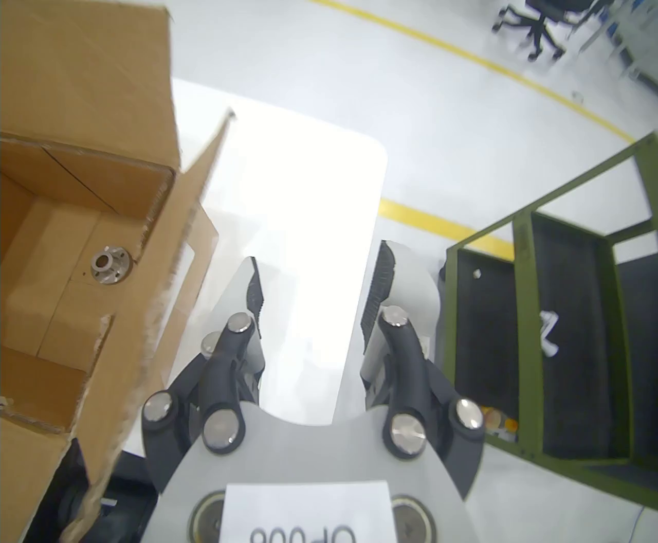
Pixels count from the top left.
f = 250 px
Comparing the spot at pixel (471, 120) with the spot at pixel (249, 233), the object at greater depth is the spot at pixel (471, 120).
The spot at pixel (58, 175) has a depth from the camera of 278 millimeters.
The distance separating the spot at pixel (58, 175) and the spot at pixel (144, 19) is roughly 234 millimeters.
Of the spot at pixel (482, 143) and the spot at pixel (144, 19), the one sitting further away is the spot at pixel (482, 143).
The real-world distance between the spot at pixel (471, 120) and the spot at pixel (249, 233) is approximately 1640 millimeters.
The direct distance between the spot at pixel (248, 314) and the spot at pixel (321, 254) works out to 311 millimeters.
